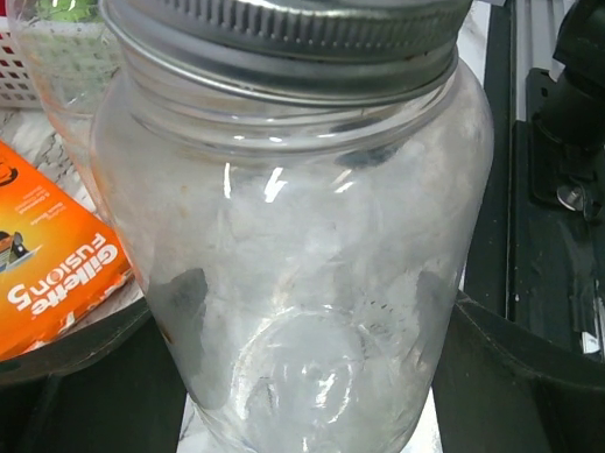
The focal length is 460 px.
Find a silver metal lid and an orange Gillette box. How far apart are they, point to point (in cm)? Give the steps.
Silver metal lid: pixel (322, 22), depth ≈ 5.0 cm
Orange Gillette box: pixel (40, 261), depth ≈ 28.6 cm
Offset in the image plane ≈ 18.9 cm
Depth offset = 28.6 − 5.0 = 23.6 cm
Straight-line distance = √(offset in the image plane² + depth offset²) = √(18.9² + 23.6²) = 30.2 cm
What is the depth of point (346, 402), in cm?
9.1
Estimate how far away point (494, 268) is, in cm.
35.2
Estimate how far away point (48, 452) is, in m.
0.07
